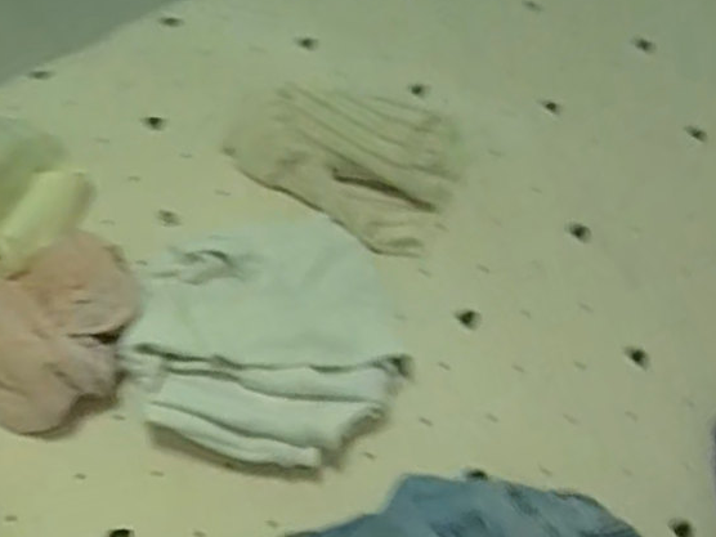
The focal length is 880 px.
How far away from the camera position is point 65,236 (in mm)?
931

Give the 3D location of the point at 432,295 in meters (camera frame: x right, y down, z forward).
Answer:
(0.081, 0.030, 0.958)

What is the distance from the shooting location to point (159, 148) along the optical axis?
1.056 m

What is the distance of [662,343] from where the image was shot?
95.0 centimetres

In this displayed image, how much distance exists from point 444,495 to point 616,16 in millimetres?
749

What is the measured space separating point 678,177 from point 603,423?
0.351 m

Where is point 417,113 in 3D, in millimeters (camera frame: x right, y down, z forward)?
(69, -177, 1012)

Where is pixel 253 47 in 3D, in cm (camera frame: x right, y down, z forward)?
(-13.5, -28.5, 114.2)

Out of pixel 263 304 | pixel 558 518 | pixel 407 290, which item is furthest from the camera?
pixel 407 290

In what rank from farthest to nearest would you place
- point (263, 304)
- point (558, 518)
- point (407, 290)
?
1. point (407, 290)
2. point (263, 304)
3. point (558, 518)

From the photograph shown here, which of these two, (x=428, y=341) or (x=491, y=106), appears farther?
(x=491, y=106)

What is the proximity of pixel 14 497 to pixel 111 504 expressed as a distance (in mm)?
88

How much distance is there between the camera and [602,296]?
96.9 cm

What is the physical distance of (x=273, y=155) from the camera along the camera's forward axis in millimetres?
1017

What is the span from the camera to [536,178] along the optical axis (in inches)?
41.25

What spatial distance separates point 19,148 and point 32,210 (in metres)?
0.066

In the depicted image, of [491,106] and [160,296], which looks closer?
[160,296]

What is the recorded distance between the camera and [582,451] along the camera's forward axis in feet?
2.873

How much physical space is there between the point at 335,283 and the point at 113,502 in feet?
1.013

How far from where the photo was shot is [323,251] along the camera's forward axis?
94.8 centimetres

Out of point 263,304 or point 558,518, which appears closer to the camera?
point 558,518

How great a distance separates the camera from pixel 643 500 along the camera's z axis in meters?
0.853

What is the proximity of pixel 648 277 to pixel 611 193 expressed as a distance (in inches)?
4.59
